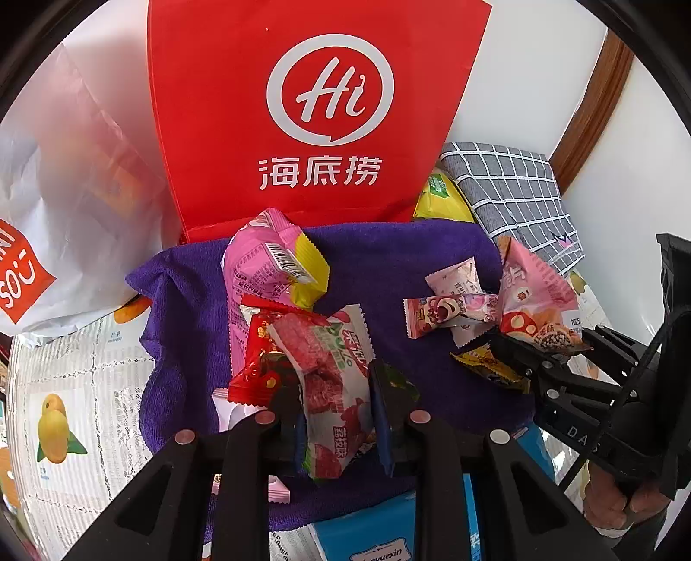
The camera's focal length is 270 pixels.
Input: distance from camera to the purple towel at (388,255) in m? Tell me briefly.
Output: 0.254 m from the camera.
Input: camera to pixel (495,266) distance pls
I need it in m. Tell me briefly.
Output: Around 0.251 m.
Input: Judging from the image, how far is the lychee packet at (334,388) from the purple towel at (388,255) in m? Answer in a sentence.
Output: I get 0.184 m.
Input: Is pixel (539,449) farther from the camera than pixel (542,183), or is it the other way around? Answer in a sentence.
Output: That would be pixel (542,183).
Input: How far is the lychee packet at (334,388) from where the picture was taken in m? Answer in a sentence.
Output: The lychee packet at (334,388) sits about 0.094 m away.
